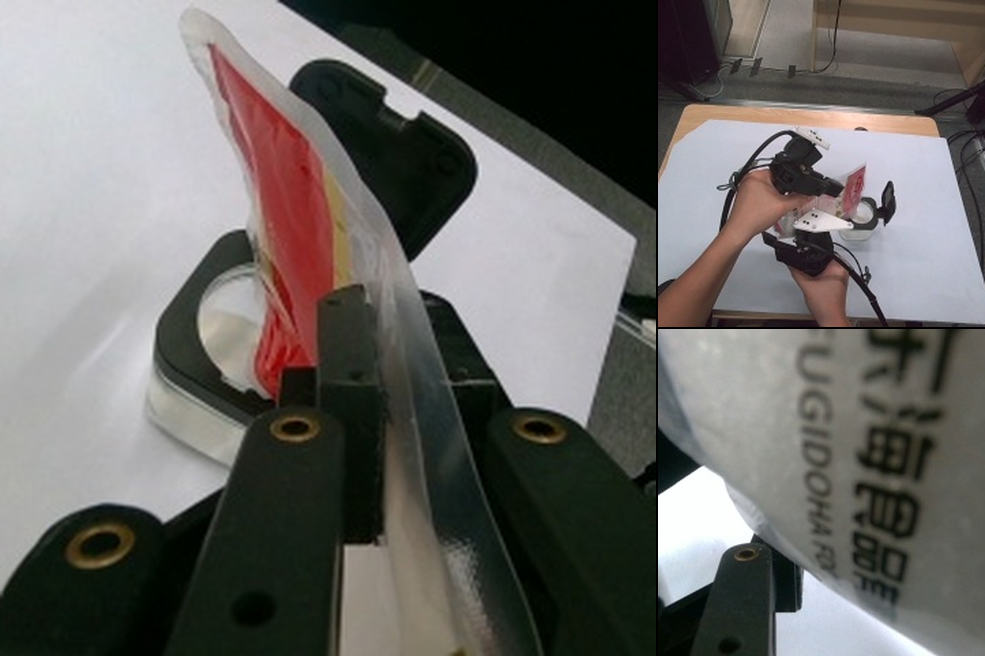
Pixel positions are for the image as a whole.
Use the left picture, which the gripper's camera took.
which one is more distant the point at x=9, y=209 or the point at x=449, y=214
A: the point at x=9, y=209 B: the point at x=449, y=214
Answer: A
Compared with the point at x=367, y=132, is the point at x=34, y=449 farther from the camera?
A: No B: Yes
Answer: B
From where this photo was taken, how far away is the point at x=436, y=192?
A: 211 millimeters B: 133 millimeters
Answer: A
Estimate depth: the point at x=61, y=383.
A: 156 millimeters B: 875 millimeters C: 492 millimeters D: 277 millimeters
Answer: D
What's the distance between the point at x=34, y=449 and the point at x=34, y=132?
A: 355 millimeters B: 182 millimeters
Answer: B
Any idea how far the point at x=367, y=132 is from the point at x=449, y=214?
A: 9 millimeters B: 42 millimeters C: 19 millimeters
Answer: B
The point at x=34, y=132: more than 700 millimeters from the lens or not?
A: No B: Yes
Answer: A
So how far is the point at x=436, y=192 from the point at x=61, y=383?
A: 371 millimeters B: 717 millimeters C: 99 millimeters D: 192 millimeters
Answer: D
